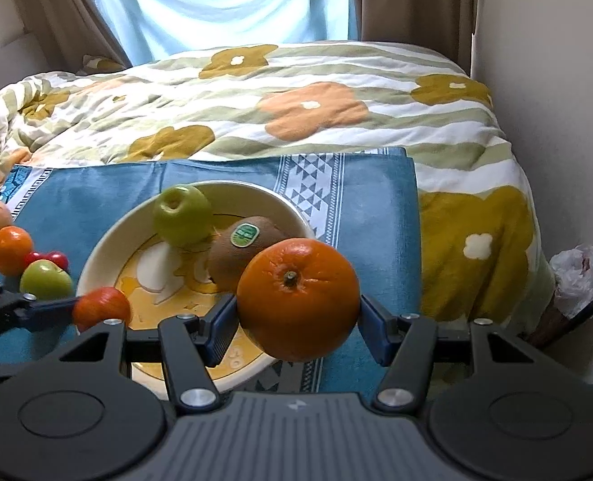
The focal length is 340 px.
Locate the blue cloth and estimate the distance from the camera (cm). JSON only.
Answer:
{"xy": [372, 205], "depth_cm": 30.5}

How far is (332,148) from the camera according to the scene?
0.71 meters

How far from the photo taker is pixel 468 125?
64.5 cm

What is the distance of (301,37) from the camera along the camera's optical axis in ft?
4.54

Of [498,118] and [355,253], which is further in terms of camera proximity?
[498,118]

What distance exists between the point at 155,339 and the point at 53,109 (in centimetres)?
144.5

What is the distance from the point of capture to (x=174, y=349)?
80 millimetres

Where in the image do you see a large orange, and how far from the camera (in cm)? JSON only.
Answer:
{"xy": [298, 299], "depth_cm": 12.2}

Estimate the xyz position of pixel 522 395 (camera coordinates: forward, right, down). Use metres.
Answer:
(0.051, 0.045, 0.032)

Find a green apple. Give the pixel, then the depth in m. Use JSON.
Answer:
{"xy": [183, 216], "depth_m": 0.265}

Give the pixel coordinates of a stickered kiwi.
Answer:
[246,248]

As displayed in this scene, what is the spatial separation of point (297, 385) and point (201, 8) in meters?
1.68

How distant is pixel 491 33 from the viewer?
0.88m

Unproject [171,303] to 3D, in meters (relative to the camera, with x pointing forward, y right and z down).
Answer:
(0.261, -0.102, 0.053)

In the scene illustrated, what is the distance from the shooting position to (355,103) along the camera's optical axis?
809mm

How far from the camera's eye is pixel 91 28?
4.104 ft

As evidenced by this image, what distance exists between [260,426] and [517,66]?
1.14 m

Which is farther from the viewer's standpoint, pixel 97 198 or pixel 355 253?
pixel 97 198

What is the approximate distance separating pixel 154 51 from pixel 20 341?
5.625 ft

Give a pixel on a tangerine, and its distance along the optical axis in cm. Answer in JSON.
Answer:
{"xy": [11, 249], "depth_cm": 27.7}

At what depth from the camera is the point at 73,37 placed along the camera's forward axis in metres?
1.29

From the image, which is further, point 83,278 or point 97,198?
point 97,198
